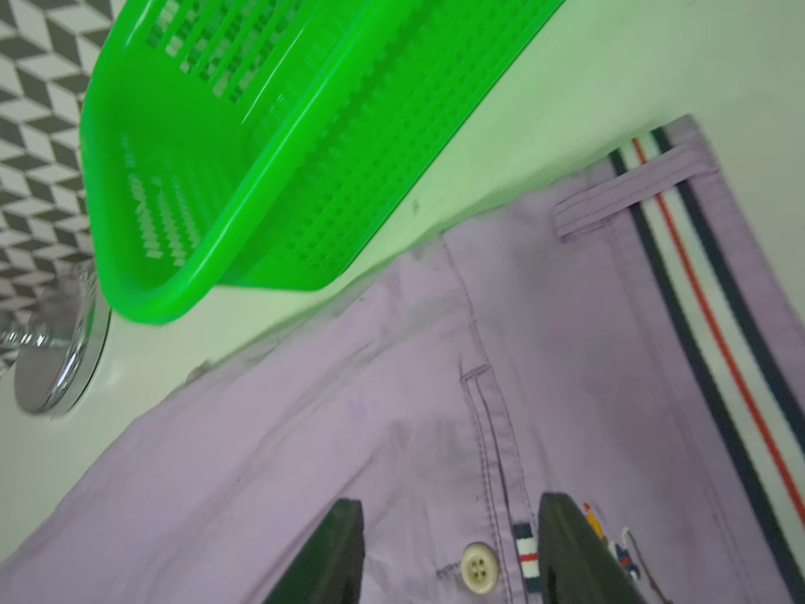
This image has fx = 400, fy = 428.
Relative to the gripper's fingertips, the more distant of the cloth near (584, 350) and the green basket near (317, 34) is the green basket.
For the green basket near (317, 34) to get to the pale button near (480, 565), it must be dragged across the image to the right.
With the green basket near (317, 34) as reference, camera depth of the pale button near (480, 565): closer.
